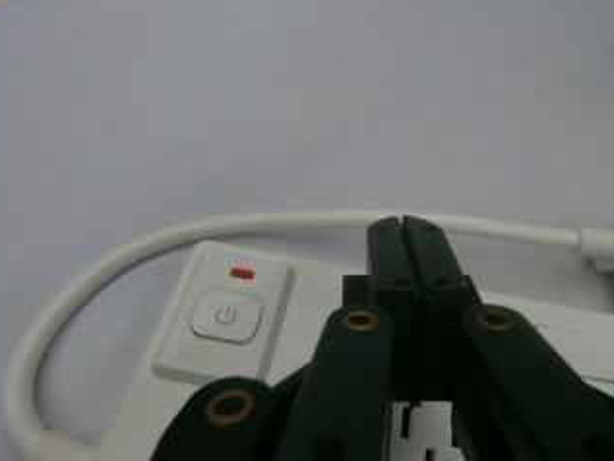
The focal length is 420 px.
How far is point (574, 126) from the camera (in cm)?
22.1
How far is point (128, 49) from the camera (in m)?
0.224
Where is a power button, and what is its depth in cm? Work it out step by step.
Position in the image: (227, 316)
Edge pixels: (194, 309), (258, 322)
Span in the image = sqrt((258 - 194)^2 + (322 - 309)^2) = 65 px
Actual span: about 1.8 cm
Distance from the camera = focal length * actual span / span in the image = 420 * 1.8 / 65 = 11.6 cm
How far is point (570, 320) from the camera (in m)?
0.127
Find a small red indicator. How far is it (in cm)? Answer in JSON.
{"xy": [241, 272], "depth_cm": 12.3}
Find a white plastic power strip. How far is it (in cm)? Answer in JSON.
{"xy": [254, 299], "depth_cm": 11.9}
